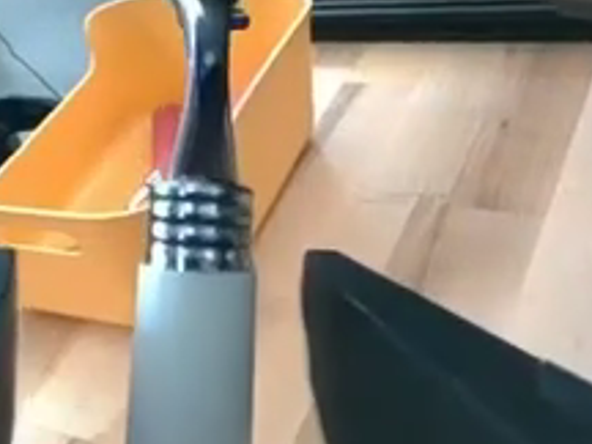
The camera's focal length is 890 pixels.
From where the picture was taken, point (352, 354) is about 9.5 centimetres away.
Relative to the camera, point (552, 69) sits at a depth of 51.5 centimetres.
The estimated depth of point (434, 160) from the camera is 47.1 centimetres.
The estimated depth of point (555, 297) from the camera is 38.7 centimetres.
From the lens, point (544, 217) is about 42.5 centimetres away.
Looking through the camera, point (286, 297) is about 41.1 centimetres away.
